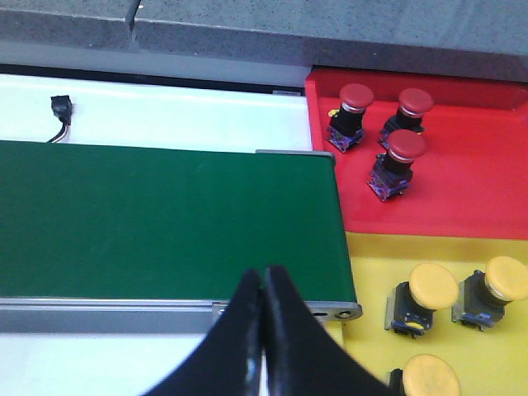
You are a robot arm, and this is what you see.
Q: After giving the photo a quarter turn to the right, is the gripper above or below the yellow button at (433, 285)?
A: above
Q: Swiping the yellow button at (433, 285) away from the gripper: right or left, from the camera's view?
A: right
